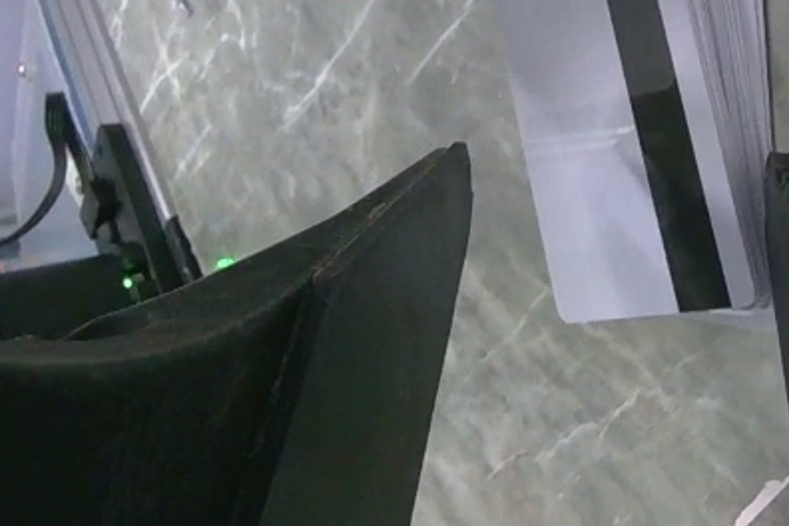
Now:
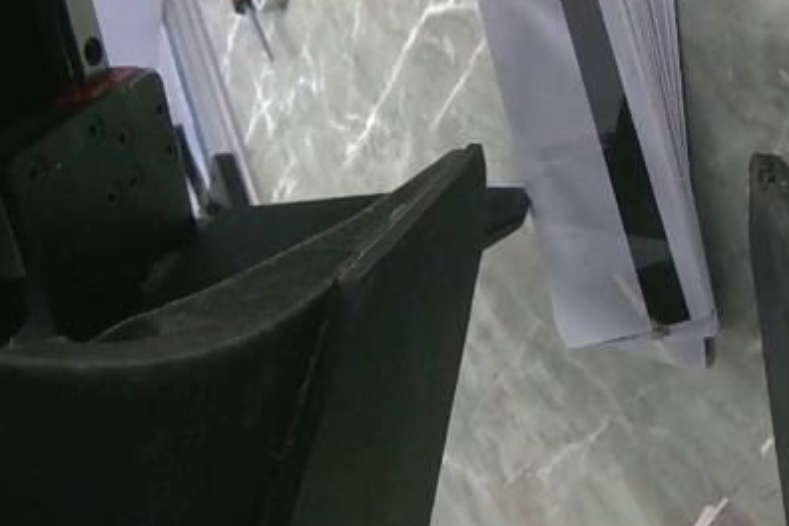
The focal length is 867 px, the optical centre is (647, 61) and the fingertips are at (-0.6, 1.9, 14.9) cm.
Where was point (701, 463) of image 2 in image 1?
[764, 434]
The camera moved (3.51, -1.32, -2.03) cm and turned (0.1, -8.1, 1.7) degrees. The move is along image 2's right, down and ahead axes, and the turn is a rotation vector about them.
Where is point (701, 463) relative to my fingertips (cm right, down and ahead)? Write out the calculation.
Same point in image 1: (764, 434)
Lens distortion: small
Without the rotation = (764, 434) rotated by (-0.1, 8.1, -1.7) degrees = (904, 442)
Parallax in x = 904 − 701 = 203 px
Pixels from centre = 904 − 647 = 257 px
Depth = (focal length × move right − pixels from centre × move ahead) / parallax = (867 × 3.51 − 257 × (-2.03)) / 203 = (3043.17 − (-521.71)) / 203 = 3564.88 / 203 = 17.6 cm
Right of the camera = (x − centre x) × depth / focal length = (701 − 647) × 17.6 / 867 = 1.1 cm
Down from the camera = (y − centre y) × depth / focal length = (463 − 61) × 17.6 / 867 = 8.2 cm
From the fingertips = (right, down, depth) − fingertips = (1.1, 8.2, 17.6) − (-0.6, 1.9, 14.9) = (1.7, 6.3, 2.7) cm
Is that point where the fingertips would close? no
